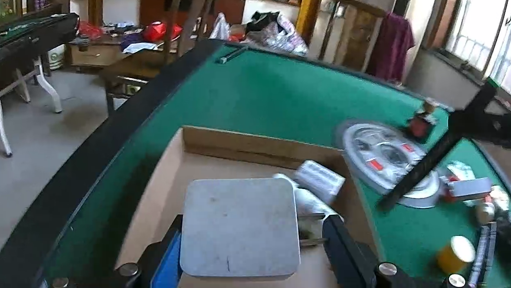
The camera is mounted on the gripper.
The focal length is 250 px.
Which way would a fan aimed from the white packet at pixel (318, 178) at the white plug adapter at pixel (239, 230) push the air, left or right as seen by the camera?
left
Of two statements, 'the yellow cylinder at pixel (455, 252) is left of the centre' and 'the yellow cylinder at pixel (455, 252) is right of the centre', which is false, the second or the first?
the first
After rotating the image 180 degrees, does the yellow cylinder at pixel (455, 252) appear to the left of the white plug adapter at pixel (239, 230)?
yes
